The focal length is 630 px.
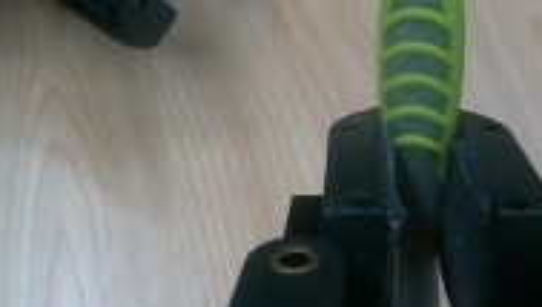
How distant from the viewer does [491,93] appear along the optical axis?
0.27m

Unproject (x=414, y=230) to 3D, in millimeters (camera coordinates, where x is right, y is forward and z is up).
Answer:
(21, 88, -11)

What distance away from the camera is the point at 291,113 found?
0.27 metres

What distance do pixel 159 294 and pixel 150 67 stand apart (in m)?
0.10

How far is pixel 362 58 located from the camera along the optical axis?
0.28 m

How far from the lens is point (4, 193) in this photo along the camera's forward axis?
0.853 ft

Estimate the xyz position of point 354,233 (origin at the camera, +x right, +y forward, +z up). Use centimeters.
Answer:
(1.0, 7.2, -0.9)

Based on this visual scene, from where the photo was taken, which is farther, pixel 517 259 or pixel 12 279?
pixel 12 279

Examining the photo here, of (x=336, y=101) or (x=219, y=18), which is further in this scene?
(x=219, y=18)

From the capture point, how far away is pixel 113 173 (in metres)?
0.26

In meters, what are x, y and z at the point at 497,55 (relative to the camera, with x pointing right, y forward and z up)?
(0.104, 0.276, 0.045)

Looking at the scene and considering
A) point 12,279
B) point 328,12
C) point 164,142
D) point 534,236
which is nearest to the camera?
point 534,236

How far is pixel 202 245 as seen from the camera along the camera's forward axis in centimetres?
24.3

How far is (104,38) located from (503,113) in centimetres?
18.2

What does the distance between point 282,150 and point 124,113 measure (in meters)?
0.07

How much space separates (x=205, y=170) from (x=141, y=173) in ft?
0.08

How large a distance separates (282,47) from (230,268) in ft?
0.34

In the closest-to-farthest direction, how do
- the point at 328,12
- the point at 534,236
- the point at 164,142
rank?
the point at 534,236 < the point at 164,142 < the point at 328,12

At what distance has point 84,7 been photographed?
0.22 m

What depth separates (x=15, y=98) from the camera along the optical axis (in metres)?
0.28

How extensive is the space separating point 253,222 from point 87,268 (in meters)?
0.06

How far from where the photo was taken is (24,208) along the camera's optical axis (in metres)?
0.26

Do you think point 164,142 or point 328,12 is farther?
point 328,12
